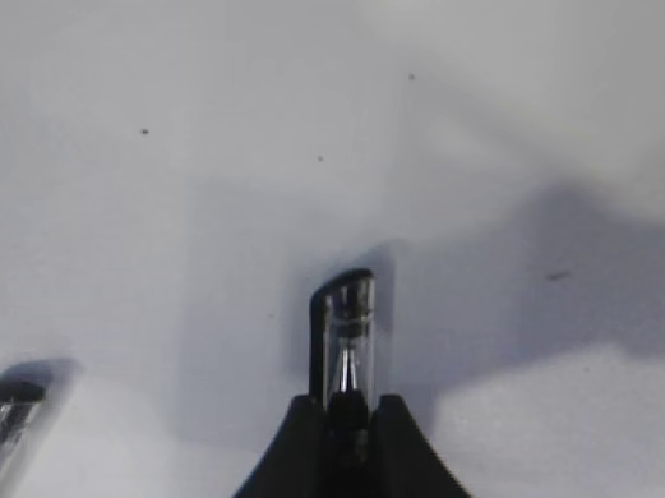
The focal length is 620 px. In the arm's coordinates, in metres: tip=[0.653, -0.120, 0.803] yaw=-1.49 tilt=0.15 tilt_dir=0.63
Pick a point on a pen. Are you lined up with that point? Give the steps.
Pen: at (350, 346)
Spot straight below the gripper: (345, 399)
Gap right in the image ≈ 0.001 m
Gap up in the image ≈ 0.014 m
Image right, in the arm's axes = (cos(yaw), sin(yaw)) = (cos(-1.49), sin(-1.49)) = (0.081, -0.997)
Image up, in the arm's axes = (-sin(yaw), cos(yaw)) = (0.997, 0.081)
Move = gap right × image right + gap up × image up = 0.001 × (0.081, -0.997) + 0.014 × (0.997, 0.081) = (0.014, 0.000) m
New position = tip + move = (0.653, -0.120) + (0.014, 0.000) = (0.667, -0.120) m
Length of the move = √(0.014² + 0.000²) = 0.014 m
Lined up (within 0.02 m)? 0.014 < 0.02, so yes
